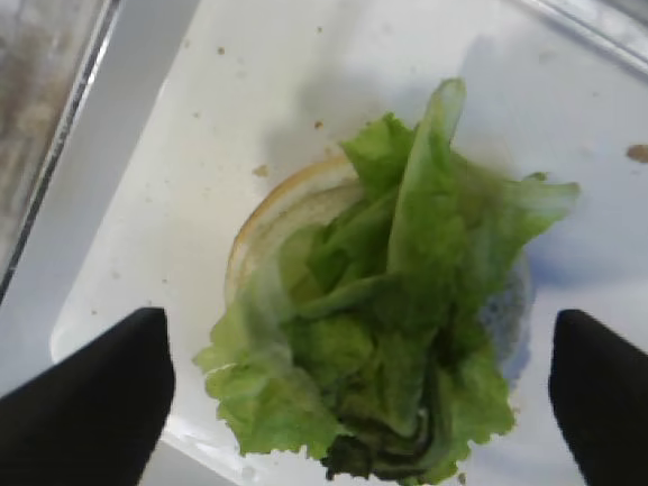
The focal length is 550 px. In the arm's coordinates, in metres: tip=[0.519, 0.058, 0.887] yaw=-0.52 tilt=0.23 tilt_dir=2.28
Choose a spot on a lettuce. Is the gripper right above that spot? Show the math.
Lettuce: at (403, 318)
Going straight down, the gripper lands at: (374, 318)
Offset right in the image: about 0.008 m
Offset up in the image: about 0.001 m
Image right, in the arm's axes = (cos(yaw), sin(yaw)) = (cos(-0.52), sin(-0.52)) = (0.868, -0.497)
Image up, in the arm's axes = (-sin(yaw), cos(yaw)) = (0.497, 0.868)
Move = offset right * image right + offset up * image up = 0.008 * (0.868, -0.497) + 0.001 * (0.497, 0.868) = (0.007, -0.003) m
New position = tip + move = (0.519, 0.058) + (0.007, -0.003) = (0.526, 0.055) m
Distance to move = sqrt(0.007^2 + (-0.003)^2) = 0.008 m
Lined up (within 0.02 m)? 0.008 < 0.02, so yes
